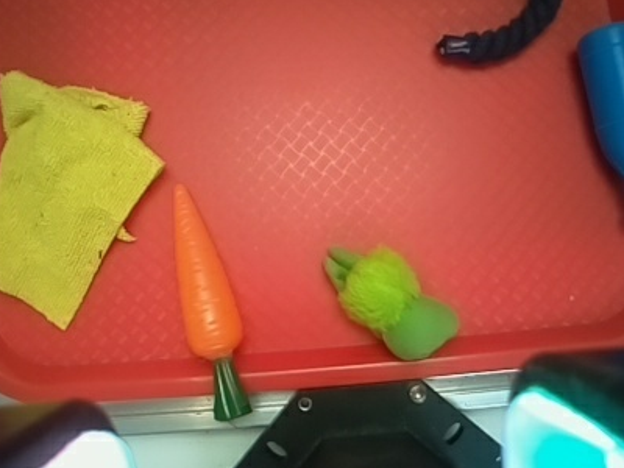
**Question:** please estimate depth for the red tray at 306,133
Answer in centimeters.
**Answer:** roughly 29.5 centimeters

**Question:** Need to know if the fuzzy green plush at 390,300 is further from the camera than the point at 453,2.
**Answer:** nope

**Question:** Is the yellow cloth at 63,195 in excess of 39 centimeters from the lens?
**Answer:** nope

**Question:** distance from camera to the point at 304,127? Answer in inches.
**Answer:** roughly 11.6 inches

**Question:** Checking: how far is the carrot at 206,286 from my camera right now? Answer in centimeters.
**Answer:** roughly 26.7 centimeters

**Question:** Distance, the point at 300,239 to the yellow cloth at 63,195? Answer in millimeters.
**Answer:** roughly 130 millimeters

